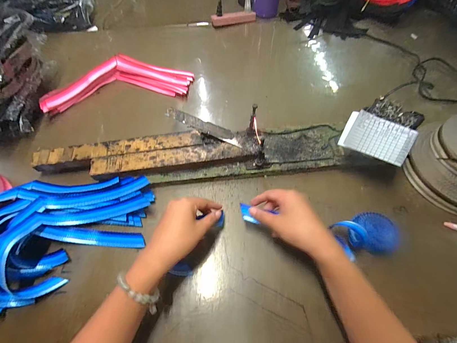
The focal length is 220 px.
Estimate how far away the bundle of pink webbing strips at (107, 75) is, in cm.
55.1
